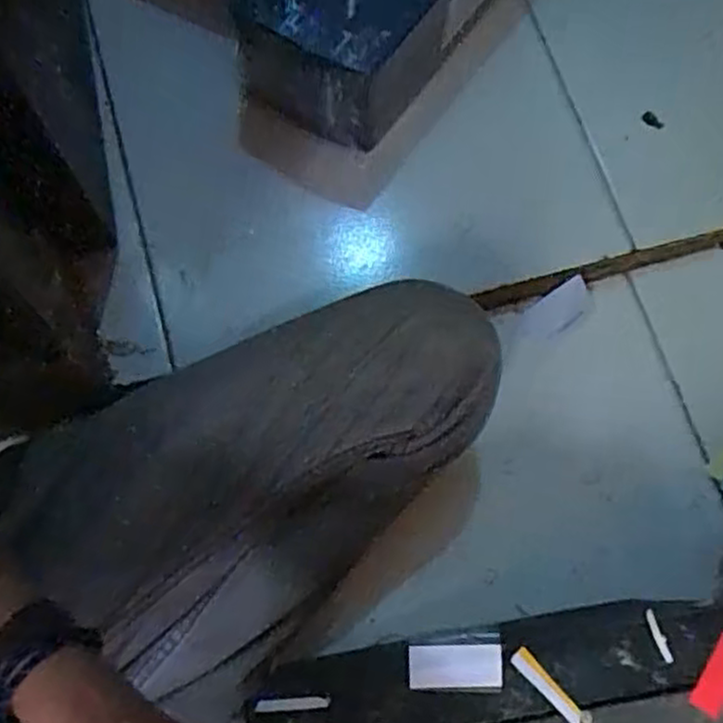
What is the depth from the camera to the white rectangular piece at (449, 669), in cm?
36.6
